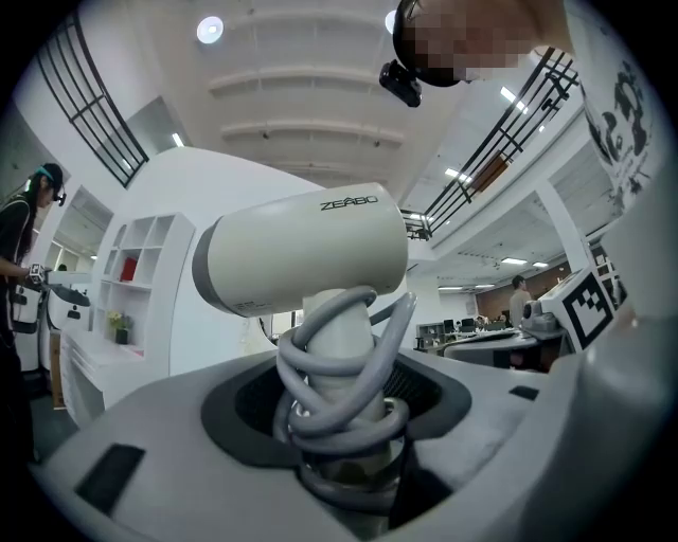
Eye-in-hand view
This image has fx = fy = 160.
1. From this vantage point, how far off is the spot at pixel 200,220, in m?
1.217 meters
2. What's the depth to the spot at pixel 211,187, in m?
1.354 meters
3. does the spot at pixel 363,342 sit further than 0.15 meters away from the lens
Nope
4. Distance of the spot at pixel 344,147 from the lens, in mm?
4113 millimeters
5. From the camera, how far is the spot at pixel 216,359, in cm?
88.0 centimeters
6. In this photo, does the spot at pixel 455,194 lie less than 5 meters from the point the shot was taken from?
Yep
